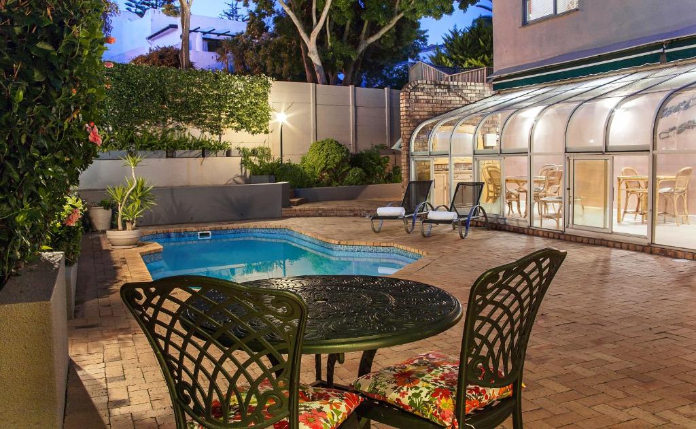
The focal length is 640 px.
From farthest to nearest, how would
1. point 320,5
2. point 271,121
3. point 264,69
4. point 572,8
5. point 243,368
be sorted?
point 264,69
point 320,5
point 271,121
point 572,8
point 243,368

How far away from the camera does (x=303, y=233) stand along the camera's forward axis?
12.1 metres

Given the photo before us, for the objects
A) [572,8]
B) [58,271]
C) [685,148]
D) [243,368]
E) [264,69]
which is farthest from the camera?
[264,69]

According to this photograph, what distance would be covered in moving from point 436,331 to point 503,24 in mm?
13914

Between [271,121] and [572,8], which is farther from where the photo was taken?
[271,121]

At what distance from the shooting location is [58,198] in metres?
3.02

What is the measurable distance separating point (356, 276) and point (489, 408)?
4.02 ft

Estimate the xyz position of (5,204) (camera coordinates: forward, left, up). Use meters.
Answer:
(2.55, 1.37, 0.04)

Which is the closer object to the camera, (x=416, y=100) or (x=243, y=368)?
(x=243, y=368)

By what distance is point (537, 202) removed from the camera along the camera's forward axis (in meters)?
11.2

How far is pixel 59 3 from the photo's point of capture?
276cm

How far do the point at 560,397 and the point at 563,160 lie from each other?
7332mm

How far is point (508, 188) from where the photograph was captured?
11883mm

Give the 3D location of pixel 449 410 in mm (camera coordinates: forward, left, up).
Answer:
(2445, -391, -756)

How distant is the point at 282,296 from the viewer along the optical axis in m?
1.93

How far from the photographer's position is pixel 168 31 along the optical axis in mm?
37906

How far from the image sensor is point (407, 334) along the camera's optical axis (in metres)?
2.42

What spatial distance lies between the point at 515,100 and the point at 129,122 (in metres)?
8.77

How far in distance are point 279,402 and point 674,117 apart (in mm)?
8184

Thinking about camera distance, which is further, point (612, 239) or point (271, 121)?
point (271, 121)

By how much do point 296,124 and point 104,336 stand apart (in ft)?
43.7

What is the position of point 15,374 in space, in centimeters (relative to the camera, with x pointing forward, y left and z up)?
(240, 126, -60)

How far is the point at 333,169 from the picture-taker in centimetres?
1786
